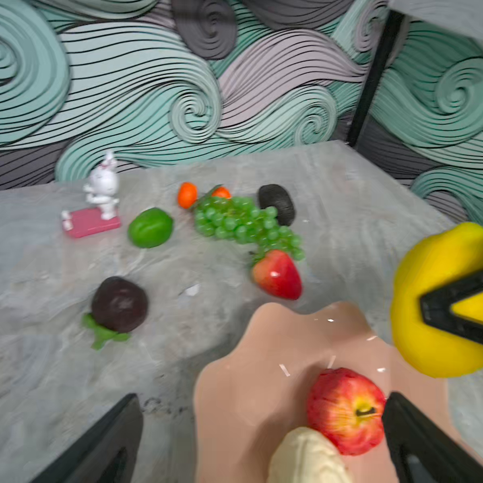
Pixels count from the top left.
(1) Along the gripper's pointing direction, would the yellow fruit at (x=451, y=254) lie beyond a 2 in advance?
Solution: Yes
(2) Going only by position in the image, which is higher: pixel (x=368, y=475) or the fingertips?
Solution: The fingertips
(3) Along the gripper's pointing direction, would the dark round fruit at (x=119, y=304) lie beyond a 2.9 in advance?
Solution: Yes
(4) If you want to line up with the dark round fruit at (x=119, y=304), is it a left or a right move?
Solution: Left
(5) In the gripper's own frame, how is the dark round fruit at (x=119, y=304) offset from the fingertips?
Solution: Left 0.147 m, then down 0.089 m, then forward 0.170 m
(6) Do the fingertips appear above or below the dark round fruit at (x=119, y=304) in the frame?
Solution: Below
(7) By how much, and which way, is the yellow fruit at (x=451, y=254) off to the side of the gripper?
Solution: Right 0.104 m
